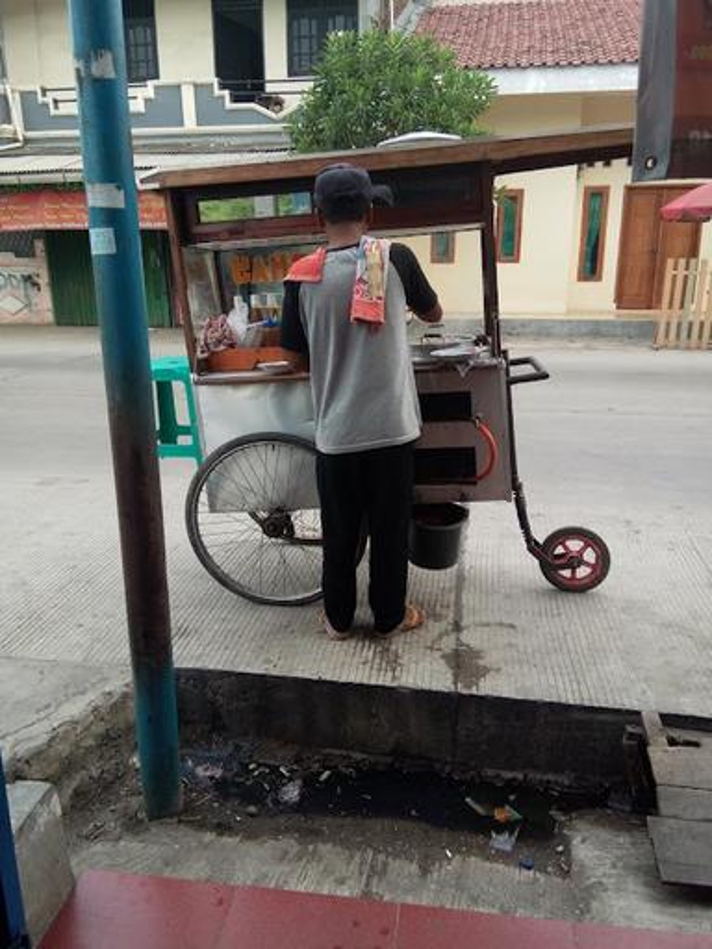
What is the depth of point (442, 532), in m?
3.268
